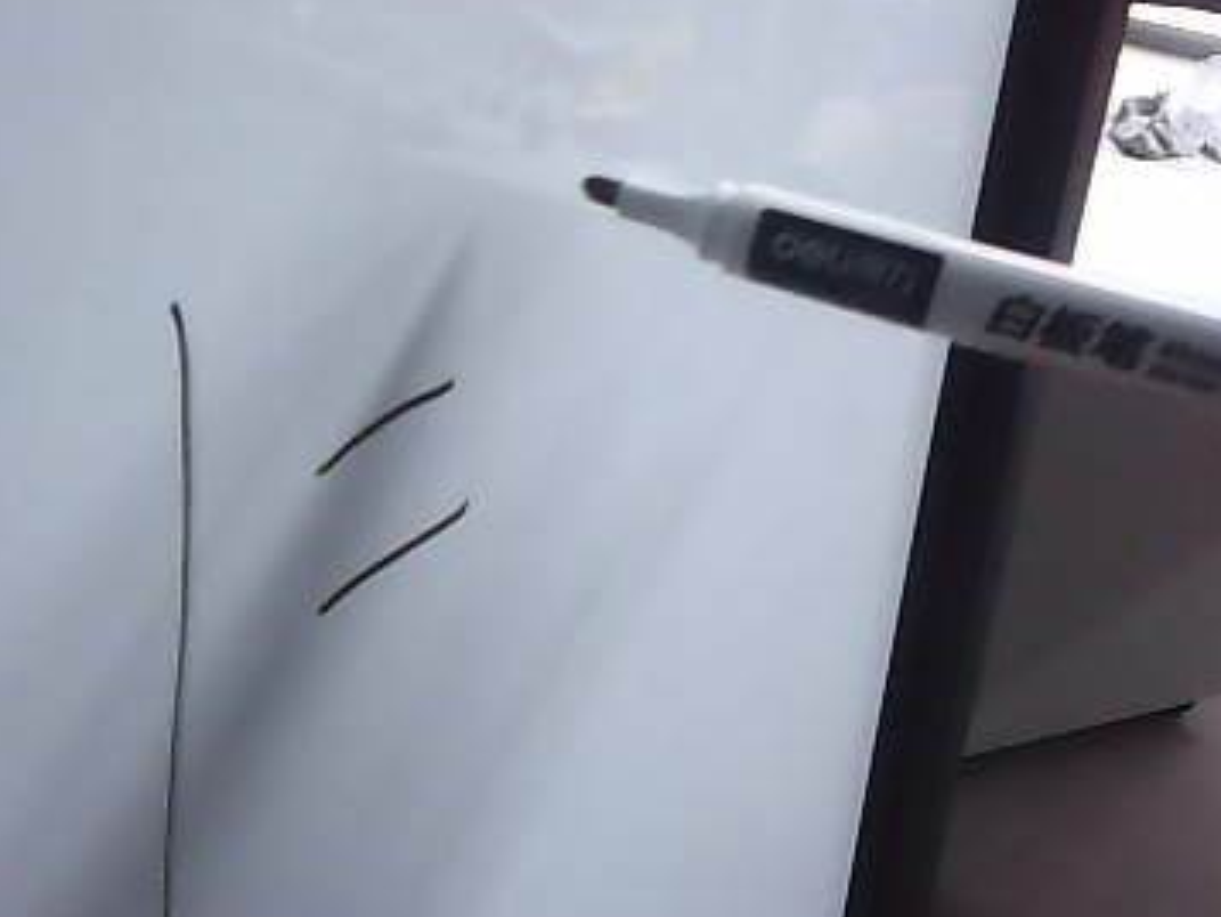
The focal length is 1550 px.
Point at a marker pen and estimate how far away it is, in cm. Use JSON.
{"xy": [1000, 302], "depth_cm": 22.6}
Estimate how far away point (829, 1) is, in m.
0.330
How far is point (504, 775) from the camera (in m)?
0.337
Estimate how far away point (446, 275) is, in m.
0.264
